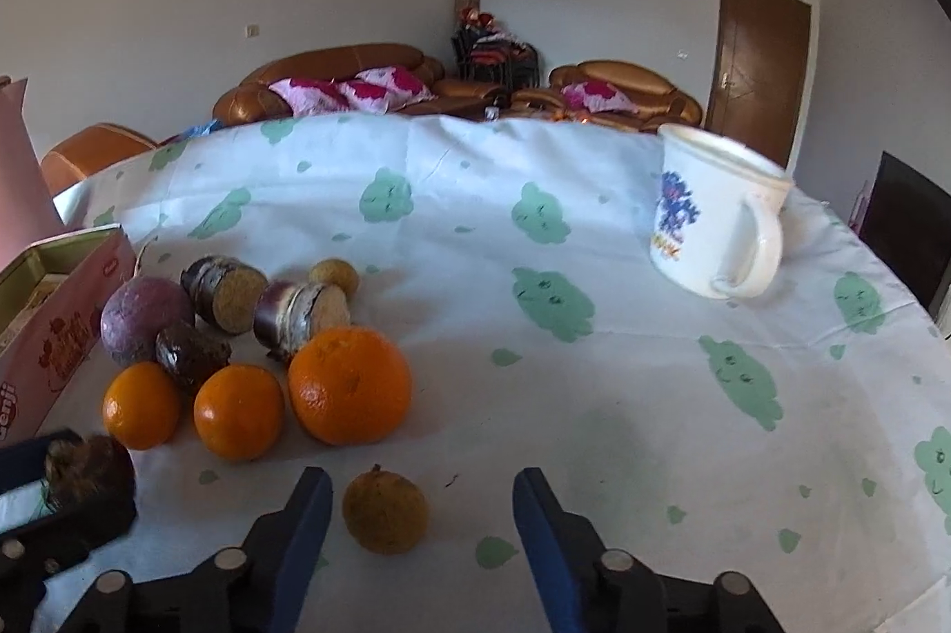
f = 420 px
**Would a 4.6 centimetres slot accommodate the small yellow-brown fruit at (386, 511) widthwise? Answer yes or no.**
yes

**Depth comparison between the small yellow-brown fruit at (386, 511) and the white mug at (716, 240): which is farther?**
white mug

